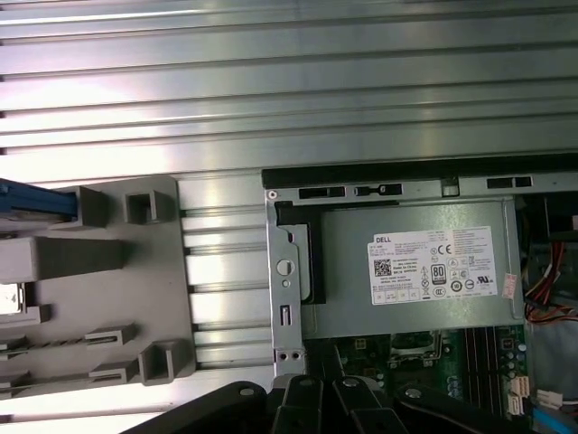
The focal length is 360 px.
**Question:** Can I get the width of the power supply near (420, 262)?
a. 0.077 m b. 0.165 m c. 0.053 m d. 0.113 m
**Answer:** a

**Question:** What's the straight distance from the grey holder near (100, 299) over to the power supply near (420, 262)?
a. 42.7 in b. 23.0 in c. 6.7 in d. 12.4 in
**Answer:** d

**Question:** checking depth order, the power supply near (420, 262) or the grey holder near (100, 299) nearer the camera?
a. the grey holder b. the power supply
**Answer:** b

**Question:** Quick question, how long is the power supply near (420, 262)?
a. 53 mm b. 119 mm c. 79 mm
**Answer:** b

